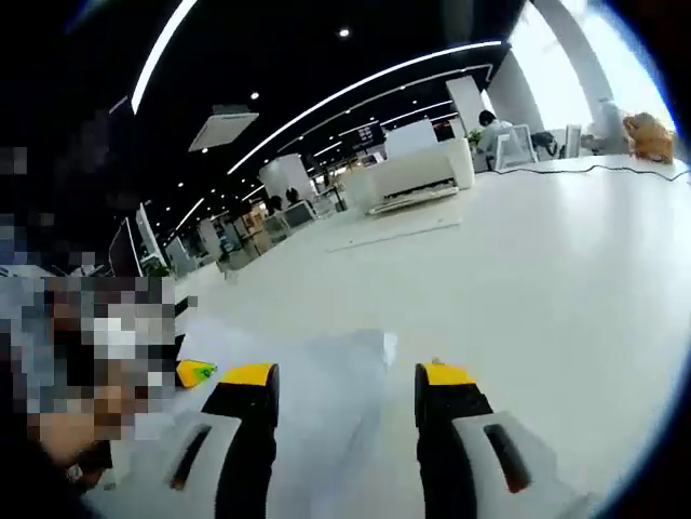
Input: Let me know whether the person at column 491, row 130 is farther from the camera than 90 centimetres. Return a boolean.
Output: true
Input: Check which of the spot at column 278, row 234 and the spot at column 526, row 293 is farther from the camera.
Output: spot at column 278, row 234
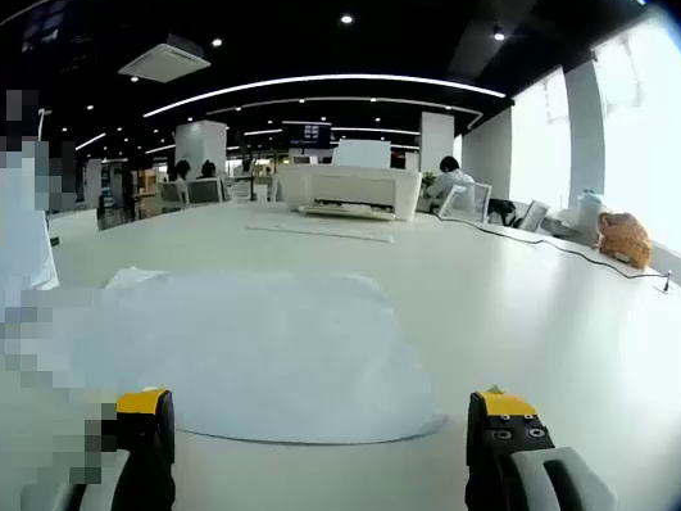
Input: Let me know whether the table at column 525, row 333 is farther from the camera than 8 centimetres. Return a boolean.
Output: true
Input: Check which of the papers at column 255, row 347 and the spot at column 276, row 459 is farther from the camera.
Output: papers at column 255, row 347
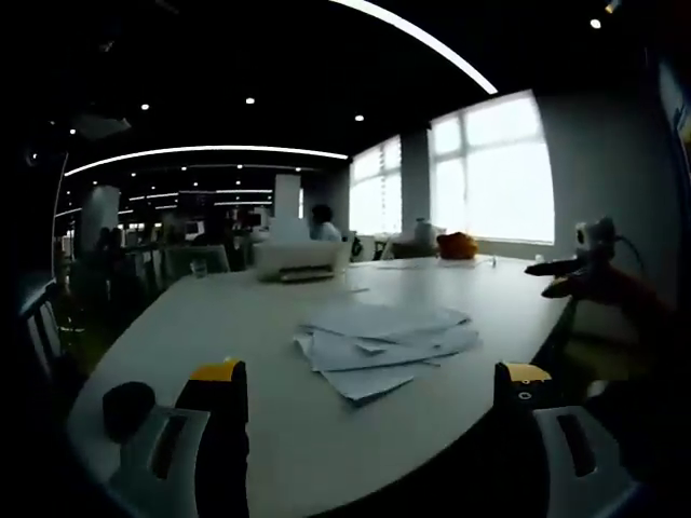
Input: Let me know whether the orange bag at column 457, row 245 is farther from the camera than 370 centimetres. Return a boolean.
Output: false
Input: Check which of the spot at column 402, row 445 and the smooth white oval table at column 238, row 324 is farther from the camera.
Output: smooth white oval table at column 238, row 324
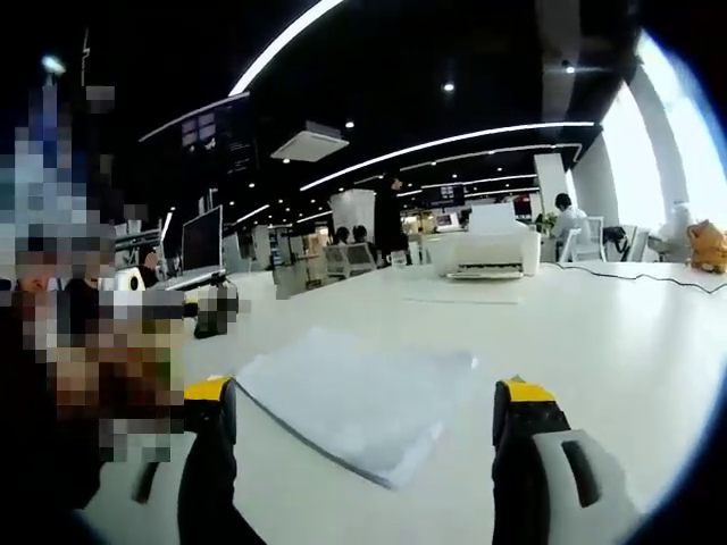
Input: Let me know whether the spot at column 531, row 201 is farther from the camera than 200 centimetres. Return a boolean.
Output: true
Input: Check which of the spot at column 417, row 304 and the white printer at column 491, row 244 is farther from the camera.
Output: white printer at column 491, row 244
